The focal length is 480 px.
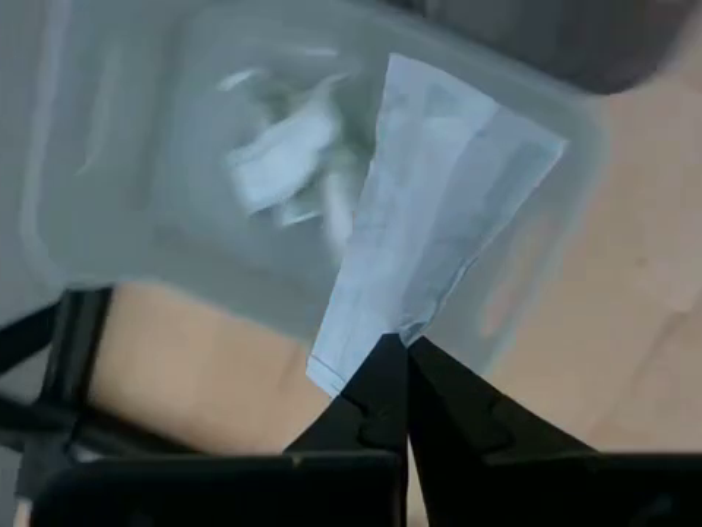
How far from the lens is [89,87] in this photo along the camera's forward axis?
20.6cm

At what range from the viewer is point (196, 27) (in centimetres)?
23.0

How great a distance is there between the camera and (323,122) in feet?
0.776

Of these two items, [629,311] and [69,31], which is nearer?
[69,31]

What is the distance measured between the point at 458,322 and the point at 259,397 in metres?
0.131

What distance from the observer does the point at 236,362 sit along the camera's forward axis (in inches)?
11.36

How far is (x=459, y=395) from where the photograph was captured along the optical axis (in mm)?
74

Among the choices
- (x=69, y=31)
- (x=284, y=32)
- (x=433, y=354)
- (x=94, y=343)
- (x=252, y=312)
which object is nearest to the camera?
(x=433, y=354)

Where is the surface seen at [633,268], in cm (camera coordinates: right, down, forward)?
(14.8, 0.3, 24.4)

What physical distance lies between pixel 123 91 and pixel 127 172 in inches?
1.55

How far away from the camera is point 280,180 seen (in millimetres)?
248

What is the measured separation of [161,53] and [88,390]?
0.703 feet

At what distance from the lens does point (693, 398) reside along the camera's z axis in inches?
10.42

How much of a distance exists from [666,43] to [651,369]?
18.4 cm

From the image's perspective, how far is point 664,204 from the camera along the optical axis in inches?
9.13

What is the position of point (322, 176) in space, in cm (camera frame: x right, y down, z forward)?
(-1.5, -4.4, 24.3)

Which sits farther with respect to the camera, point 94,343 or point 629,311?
point 94,343

